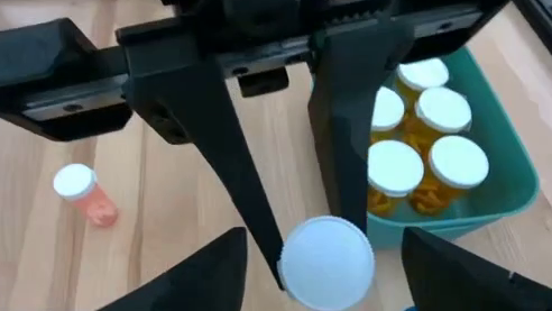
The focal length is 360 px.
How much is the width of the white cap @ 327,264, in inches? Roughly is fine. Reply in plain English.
The white cap @ 327,264 has a width of 1 in.

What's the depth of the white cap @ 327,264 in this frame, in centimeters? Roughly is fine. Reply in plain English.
The white cap @ 327,264 appears at a camera distance of 10 cm.

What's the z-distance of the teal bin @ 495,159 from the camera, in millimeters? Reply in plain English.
The range from the camera to the teal bin @ 495,159 is 292 mm.

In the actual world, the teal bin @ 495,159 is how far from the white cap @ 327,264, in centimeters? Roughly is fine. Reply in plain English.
Measured point to point, the teal bin @ 495,159 and the white cap @ 327,264 are 25 cm apart.

